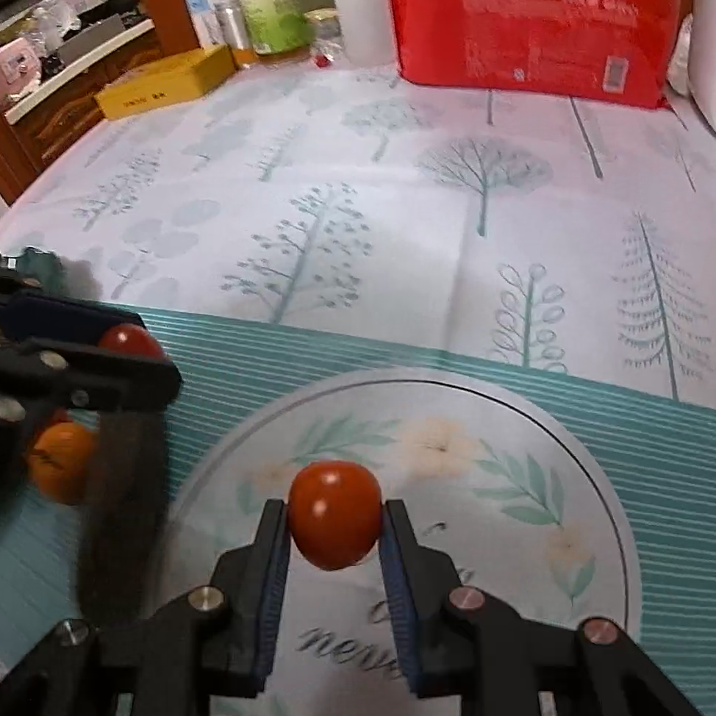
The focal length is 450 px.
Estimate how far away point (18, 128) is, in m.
0.89
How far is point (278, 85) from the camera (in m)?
0.42
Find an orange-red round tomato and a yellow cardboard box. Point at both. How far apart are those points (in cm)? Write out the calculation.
Orange-red round tomato: at (333, 501), depth ≈ 10.1 cm
Yellow cardboard box: at (182, 77), depth ≈ 43.0 cm
Difference in the image plane ≈ 45.6 cm
Depth difference = 43.0 - 10.1 = 32.9 cm
Straight-line distance = √(difference in the image plane² + depth difference²) = √(45.6² + 32.9²) = 56.2 cm
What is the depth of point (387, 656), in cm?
14.4
